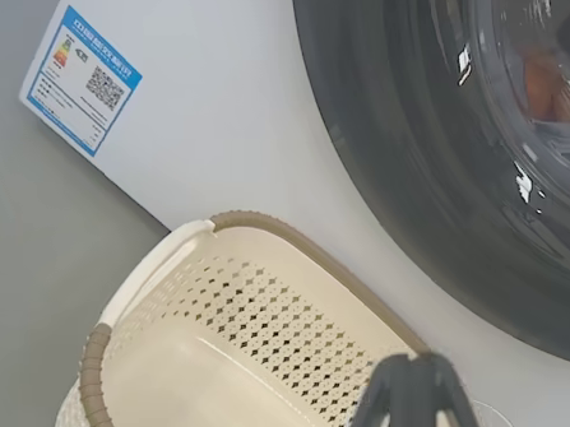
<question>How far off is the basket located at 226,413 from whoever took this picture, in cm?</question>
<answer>I'd say 50.6 centimeters.</answer>
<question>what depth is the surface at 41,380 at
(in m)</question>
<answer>Looks like 0.438 meters.</answer>
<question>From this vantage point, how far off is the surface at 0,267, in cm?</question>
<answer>The surface at 0,267 sits about 46.8 centimeters away.</answer>
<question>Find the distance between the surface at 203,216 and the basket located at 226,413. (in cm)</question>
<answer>About 16.1 centimeters, straight-line.</answer>
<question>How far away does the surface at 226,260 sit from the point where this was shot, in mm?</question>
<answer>Roughly 507 millimeters.</answer>
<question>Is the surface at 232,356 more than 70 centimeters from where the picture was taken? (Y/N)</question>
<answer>N</answer>
